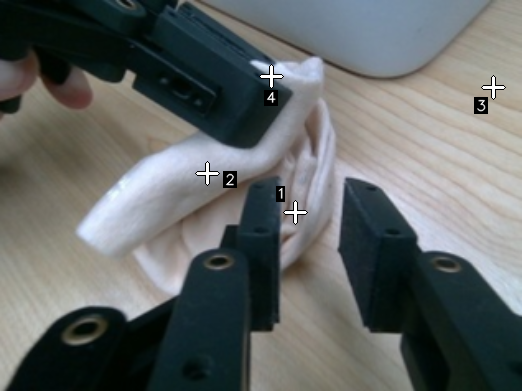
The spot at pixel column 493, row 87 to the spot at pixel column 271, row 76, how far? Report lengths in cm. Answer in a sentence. The distance separating the spot at pixel column 493, row 87 and the spot at pixel column 271, row 76 is roughly 12 cm.
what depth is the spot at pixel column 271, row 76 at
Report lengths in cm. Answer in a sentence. The spot at pixel column 271, row 76 sits 10 cm from the camera.
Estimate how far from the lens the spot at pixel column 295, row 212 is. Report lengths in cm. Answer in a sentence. The spot at pixel column 295, row 212 sits 12 cm from the camera.
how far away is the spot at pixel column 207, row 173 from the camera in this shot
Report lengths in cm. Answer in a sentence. From the lens, the spot at pixel column 207, row 173 is about 11 cm away.
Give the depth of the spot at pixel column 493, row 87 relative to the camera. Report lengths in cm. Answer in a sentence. The distance from the camera to the spot at pixel column 493, row 87 is 15 cm.
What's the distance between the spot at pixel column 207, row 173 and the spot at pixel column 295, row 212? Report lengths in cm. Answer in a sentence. Going straight from the spot at pixel column 207, row 173 to the spot at pixel column 295, row 212 covers 3 cm.
